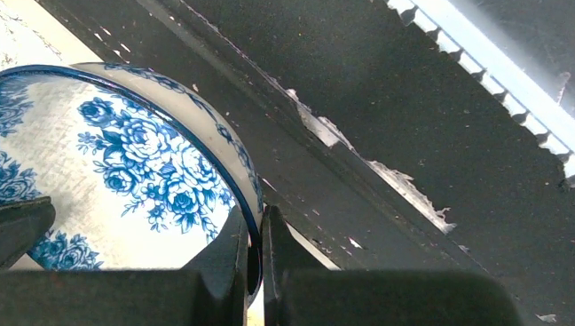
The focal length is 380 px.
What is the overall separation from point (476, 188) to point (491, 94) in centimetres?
4.3

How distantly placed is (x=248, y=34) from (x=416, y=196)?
104 millimetres

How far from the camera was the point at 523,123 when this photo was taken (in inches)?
5.50

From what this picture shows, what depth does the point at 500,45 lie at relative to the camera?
12.9cm

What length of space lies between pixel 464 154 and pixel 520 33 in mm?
49

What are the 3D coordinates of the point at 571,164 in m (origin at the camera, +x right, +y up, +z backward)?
(0.102, -0.001, -0.142)

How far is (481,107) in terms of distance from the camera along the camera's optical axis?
0.142 metres

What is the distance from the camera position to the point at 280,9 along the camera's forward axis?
0.491 ft

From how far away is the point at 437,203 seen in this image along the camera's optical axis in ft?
0.573

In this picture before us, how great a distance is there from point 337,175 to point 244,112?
0.056m

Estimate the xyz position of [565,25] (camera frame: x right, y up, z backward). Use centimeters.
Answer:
(8.3, 4.1, -11.8)

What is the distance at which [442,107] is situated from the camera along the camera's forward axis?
0.147m

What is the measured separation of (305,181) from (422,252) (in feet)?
0.230

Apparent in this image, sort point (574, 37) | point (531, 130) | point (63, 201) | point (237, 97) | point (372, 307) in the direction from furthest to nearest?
point (237, 97)
point (63, 201)
point (531, 130)
point (574, 37)
point (372, 307)

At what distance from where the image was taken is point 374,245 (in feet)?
0.696

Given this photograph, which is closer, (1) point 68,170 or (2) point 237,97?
(1) point 68,170

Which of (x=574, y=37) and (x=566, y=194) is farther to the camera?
(x=566, y=194)

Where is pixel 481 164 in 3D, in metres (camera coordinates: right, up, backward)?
(0.076, -0.001, -0.155)

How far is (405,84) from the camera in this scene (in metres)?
0.148

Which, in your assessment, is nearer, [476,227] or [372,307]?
[372,307]

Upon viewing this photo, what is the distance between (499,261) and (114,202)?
0.179 metres

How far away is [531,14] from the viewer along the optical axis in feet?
0.394

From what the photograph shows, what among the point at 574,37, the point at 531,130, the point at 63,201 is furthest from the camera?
the point at 63,201
